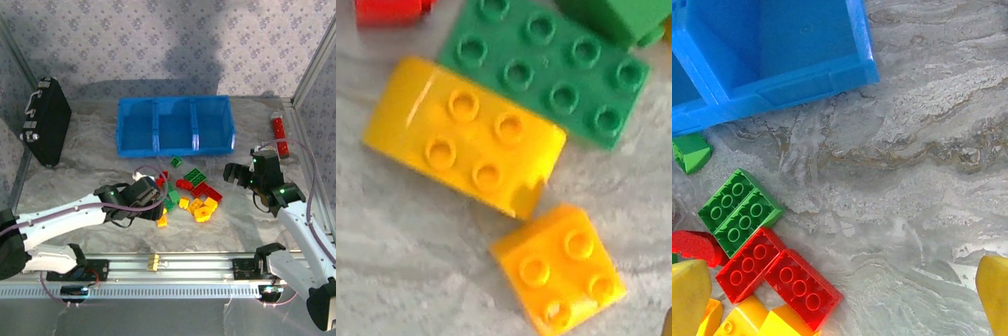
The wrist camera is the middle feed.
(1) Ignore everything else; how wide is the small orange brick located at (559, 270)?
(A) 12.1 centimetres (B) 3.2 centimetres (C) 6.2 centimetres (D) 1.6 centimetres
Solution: (B) 3.2 centimetres
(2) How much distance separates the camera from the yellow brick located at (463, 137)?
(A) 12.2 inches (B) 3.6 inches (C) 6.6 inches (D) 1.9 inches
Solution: (C) 6.6 inches
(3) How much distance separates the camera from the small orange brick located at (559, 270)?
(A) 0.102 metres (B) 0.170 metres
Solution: (B) 0.170 metres
